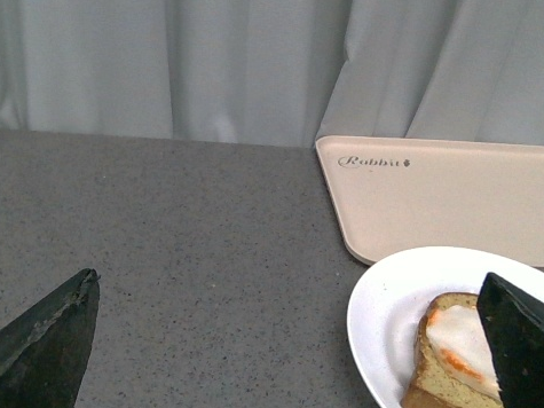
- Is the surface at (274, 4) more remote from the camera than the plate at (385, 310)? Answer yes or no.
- Yes
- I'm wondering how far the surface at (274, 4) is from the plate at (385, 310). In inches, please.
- Approx. 15 inches
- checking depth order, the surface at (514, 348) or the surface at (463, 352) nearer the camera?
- The surface at (514, 348)
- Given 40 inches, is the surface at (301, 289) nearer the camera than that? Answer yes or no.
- Yes
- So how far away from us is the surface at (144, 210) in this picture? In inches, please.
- Approx. 20 inches
